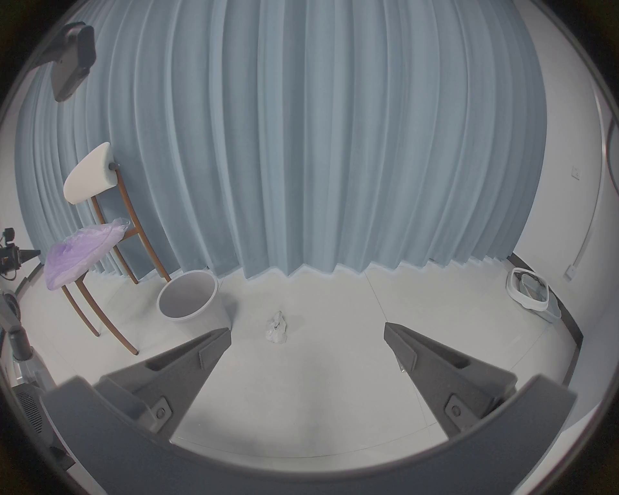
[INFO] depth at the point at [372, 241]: 78 cm.
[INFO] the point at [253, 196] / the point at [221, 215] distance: 20 cm.
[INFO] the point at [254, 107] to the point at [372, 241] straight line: 76 cm.
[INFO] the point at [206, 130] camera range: 52 cm.
